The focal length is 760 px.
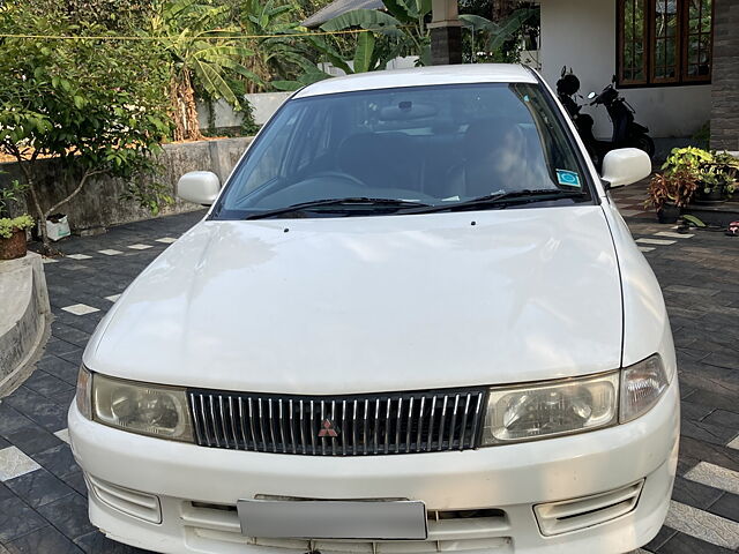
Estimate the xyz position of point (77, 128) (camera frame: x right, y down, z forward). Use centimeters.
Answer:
(-310, -158, 807)

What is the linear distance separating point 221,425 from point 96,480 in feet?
1.68

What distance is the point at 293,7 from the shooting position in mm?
22531

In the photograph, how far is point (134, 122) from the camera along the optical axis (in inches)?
324

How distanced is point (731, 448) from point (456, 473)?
1.79 metres

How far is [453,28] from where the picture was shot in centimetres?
1261

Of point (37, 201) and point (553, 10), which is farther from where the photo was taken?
point (553, 10)

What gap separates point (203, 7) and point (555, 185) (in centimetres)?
1639

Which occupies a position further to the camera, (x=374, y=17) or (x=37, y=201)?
(x=374, y=17)

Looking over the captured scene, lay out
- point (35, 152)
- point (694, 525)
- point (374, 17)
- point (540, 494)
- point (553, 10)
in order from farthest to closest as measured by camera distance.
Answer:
point (374, 17), point (553, 10), point (35, 152), point (694, 525), point (540, 494)

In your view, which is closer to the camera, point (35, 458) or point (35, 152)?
point (35, 458)

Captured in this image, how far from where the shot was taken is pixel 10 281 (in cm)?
547

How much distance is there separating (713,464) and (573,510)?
4.32 feet

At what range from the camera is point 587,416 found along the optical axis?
6.55 feet

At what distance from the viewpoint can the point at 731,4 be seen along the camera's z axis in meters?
8.41

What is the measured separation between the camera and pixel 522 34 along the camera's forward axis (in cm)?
2138

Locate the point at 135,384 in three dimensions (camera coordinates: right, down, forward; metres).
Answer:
(-0.66, 0.31, 2.14)

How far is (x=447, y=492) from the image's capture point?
6.26 feet

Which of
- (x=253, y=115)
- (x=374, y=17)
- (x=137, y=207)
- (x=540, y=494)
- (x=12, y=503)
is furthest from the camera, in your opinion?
(x=253, y=115)

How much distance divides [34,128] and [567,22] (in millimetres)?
9489

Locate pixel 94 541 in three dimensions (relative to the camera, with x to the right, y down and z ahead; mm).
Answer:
(-997, 959, 2748)

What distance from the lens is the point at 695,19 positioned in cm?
1191

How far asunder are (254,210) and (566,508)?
1.76 meters
